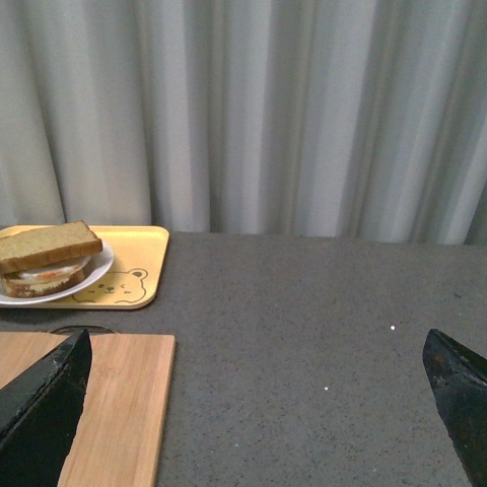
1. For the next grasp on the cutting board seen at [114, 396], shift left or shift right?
Left.
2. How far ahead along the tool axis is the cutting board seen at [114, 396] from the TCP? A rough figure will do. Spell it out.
Twenty centimetres.
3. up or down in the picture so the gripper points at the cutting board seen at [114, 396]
Down.
